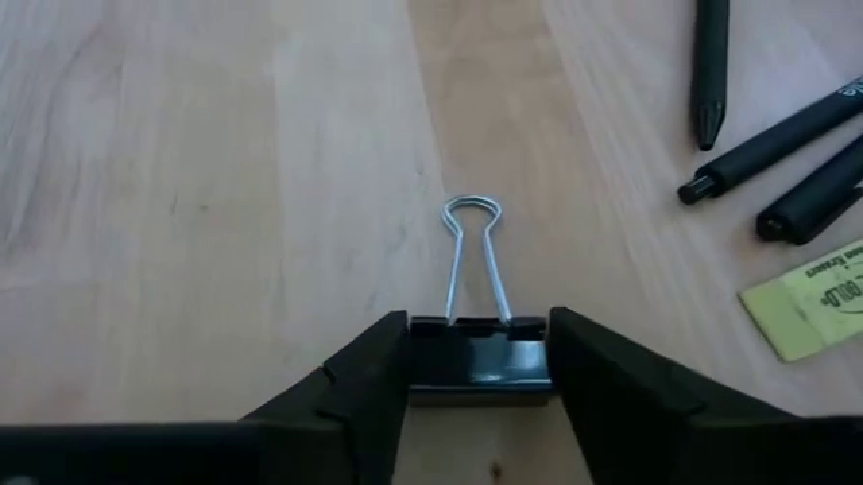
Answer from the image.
sensor-to-binder clip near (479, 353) distance:
3.8 inches.
